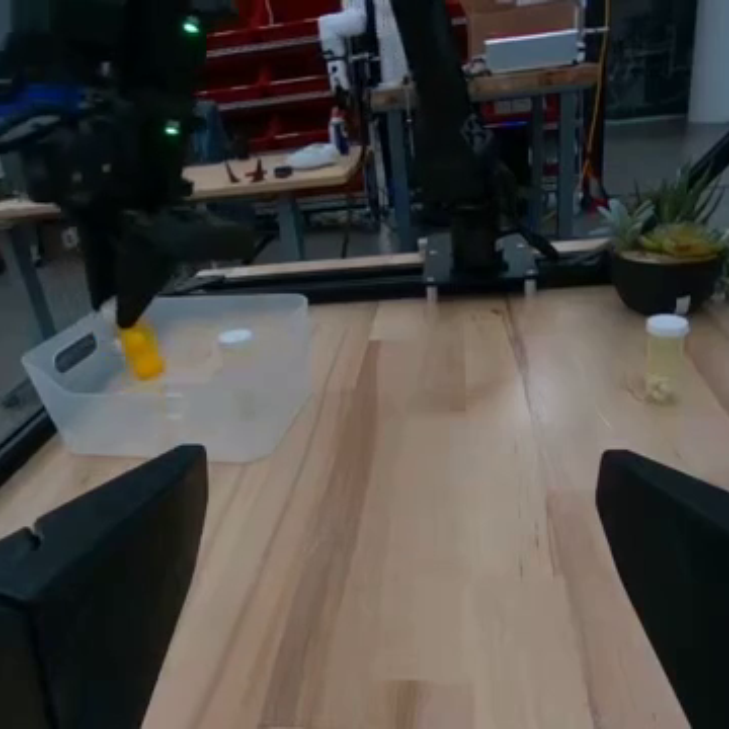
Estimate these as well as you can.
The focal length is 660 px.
required lateral move for the lone bottle at [667, 355] = right
